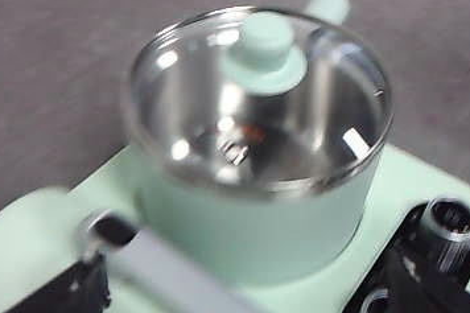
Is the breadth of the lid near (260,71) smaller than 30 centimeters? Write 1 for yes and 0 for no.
1
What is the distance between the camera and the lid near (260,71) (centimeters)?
34.1
